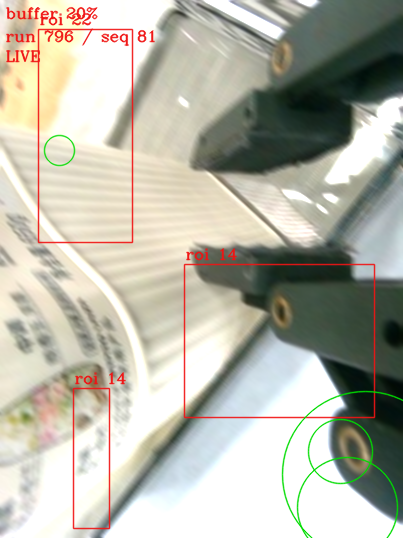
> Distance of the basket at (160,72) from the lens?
19.2 centimeters.
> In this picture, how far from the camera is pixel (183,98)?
18.8 centimeters.
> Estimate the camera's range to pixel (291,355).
18.0 centimeters.
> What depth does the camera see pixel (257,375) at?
19.0 centimeters.
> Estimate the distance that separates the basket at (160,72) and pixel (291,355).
16.3 centimeters.
